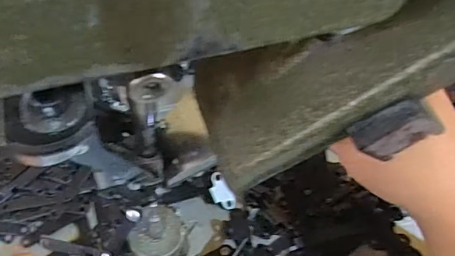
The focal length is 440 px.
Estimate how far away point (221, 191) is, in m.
0.316
